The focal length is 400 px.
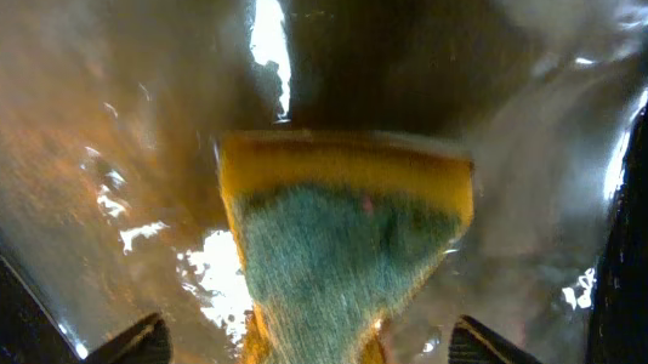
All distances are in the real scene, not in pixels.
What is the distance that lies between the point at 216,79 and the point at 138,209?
0.044m

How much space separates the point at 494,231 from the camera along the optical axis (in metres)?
0.104

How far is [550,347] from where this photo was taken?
12.4cm

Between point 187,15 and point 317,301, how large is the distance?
6.6cm

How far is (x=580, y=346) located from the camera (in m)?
0.123

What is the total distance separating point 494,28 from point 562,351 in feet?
0.337

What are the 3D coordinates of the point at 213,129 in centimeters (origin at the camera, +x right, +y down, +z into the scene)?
(-2.6, -1.3, 9.3)

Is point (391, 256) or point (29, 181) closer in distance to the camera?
point (391, 256)

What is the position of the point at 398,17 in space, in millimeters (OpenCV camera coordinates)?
(15, -33, 81)

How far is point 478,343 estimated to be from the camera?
0.080 m

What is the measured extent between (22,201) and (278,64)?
0.082 meters

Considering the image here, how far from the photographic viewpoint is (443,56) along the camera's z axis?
84 millimetres

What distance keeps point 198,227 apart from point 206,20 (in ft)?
0.177

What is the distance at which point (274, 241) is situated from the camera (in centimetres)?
7.9

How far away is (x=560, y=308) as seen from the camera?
116 mm

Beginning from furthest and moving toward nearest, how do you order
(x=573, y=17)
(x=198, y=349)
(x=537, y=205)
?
(x=198, y=349)
(x=537, y=205)
(x=573, y=17)

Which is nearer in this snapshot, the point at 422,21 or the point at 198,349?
the point at 422,21

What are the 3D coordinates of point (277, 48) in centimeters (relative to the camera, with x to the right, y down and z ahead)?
(-1.0, -2.8, 8.4)

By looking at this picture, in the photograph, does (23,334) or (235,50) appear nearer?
(235,50)

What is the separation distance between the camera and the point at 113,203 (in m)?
0.104

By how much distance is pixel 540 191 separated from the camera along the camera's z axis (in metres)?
0.098

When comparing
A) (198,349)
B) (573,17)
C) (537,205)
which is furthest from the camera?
(198,349)
